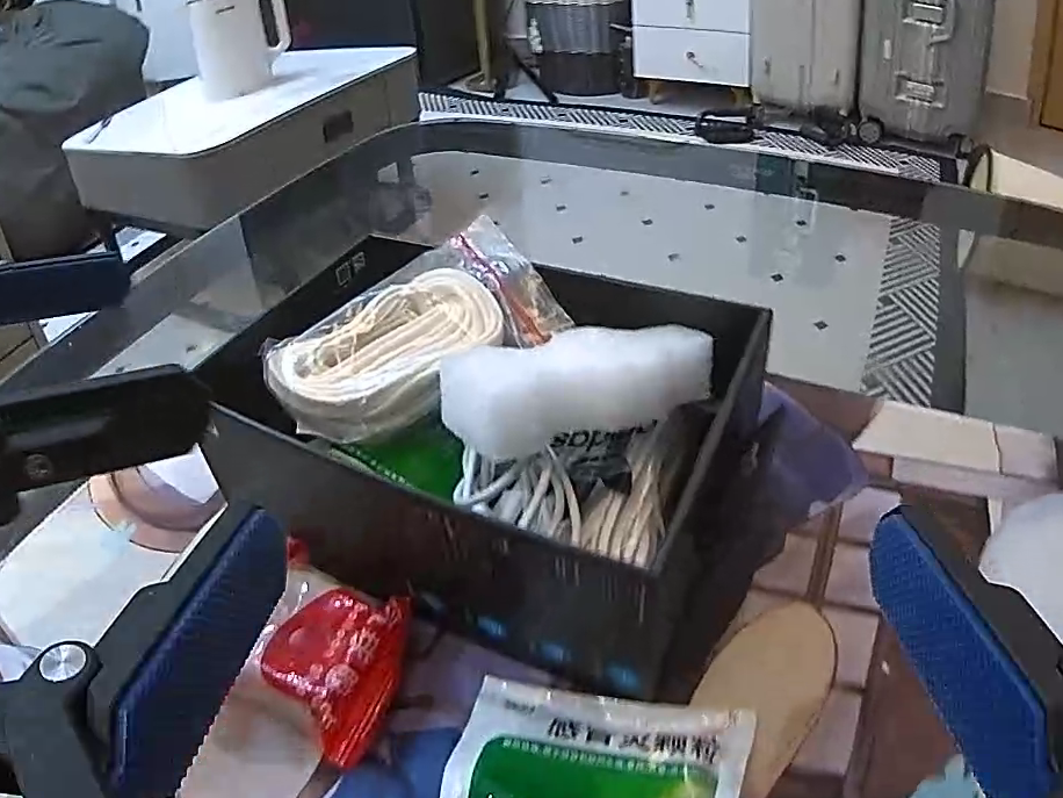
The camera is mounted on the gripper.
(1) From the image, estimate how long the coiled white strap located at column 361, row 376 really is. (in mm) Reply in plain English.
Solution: It's about 83 millimetres long.
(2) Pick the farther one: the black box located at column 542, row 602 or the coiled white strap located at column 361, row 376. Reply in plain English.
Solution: The coiled white strap, by depth.
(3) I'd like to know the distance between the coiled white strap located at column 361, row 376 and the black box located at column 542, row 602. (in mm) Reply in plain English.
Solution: I get 99 millimetres.
